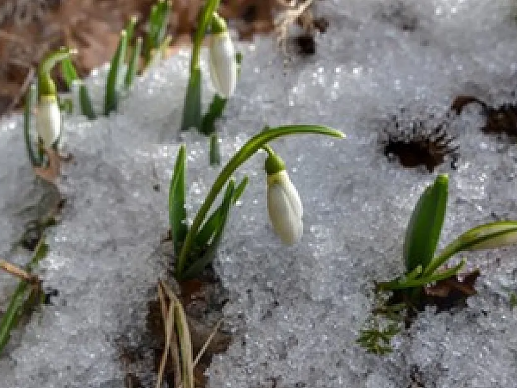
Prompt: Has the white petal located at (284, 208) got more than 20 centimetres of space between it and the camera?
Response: Yes

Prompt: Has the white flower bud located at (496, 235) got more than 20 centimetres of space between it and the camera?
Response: Yes

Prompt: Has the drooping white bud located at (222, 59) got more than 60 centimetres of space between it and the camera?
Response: No

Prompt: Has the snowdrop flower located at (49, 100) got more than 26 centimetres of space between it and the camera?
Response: Yes

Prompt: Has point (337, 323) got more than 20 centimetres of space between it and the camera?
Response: Yes

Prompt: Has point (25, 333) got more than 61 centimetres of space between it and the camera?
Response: No

